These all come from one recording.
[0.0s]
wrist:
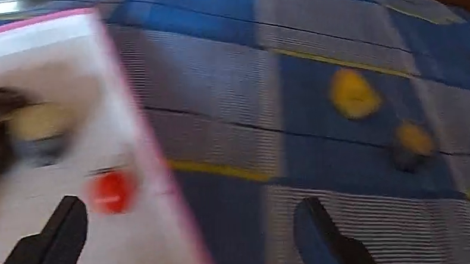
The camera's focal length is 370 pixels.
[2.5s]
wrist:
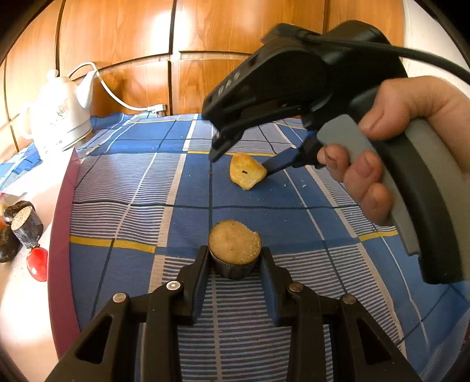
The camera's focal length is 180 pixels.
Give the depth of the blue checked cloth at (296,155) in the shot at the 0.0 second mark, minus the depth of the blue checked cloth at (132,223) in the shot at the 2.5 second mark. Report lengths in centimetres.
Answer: 12.3 cm
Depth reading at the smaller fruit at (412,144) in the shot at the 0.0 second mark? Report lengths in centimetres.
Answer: approx. 24.2 cm
